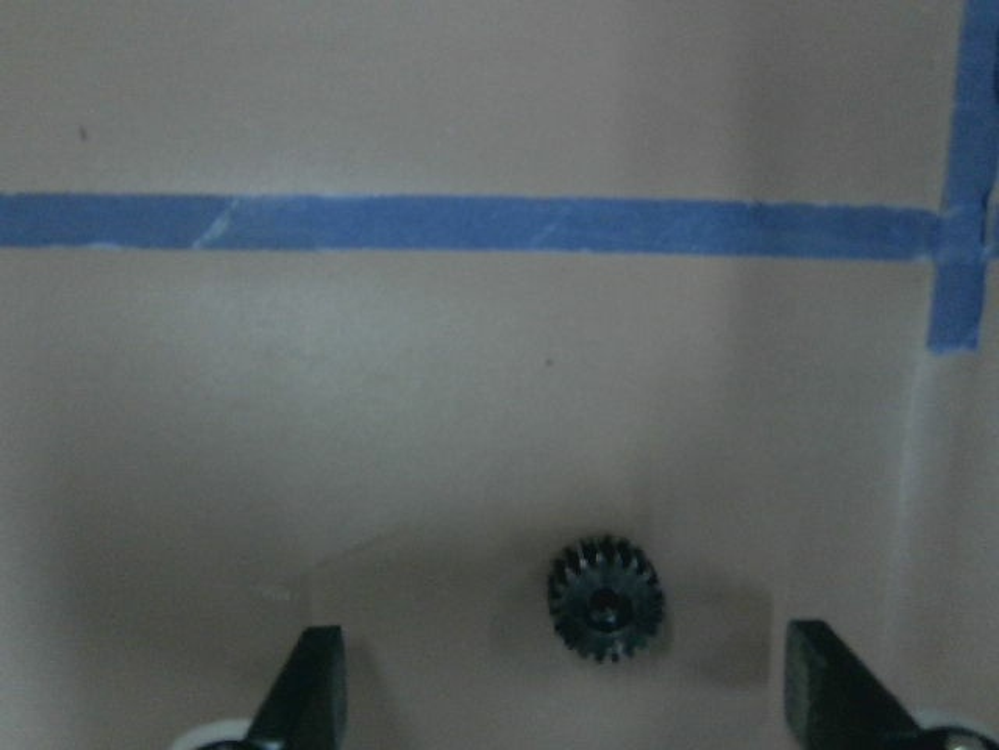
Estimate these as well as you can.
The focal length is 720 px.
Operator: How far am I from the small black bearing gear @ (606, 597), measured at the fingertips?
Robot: ~0.026 metres
